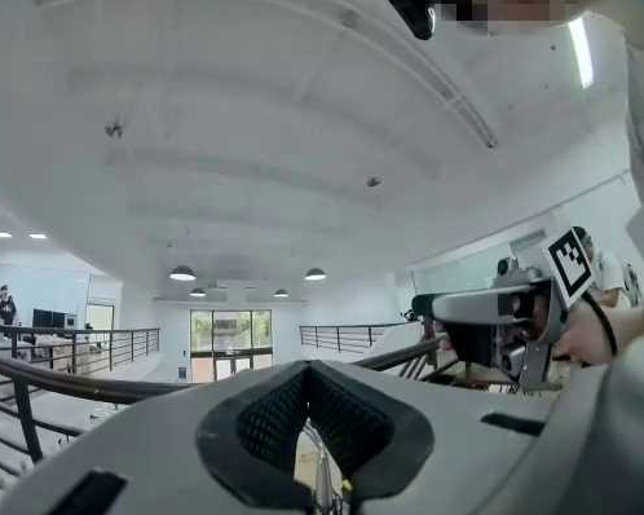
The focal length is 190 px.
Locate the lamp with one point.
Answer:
(322, 485)

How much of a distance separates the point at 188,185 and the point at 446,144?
4.721 metres

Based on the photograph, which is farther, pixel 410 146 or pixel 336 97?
pixel 410 146

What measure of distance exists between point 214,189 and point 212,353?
6553 mm

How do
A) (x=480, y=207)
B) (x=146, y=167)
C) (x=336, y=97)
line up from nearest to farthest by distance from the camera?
(x=336, y=97) < (x=146, y=167) < (x=480, y=207)

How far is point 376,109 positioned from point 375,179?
98.7 cm

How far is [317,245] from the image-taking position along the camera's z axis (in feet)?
20.001

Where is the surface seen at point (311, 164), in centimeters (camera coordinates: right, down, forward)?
(-17.4, -162.6, 325.7)

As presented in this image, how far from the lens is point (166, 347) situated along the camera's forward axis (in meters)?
5.735

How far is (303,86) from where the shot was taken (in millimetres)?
1915

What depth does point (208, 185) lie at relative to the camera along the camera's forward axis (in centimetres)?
328.0

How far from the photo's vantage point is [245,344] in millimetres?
7154

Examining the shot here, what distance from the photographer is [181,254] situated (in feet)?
17.348

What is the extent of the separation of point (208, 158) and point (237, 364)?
24.402 feet

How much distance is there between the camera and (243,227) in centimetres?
464.4

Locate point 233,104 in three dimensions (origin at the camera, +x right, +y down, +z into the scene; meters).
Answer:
(-1.065, -1.954, 1.961)

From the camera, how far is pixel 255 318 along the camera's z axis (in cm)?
763.1

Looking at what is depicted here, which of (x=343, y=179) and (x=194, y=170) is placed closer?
(x=194, y=170)
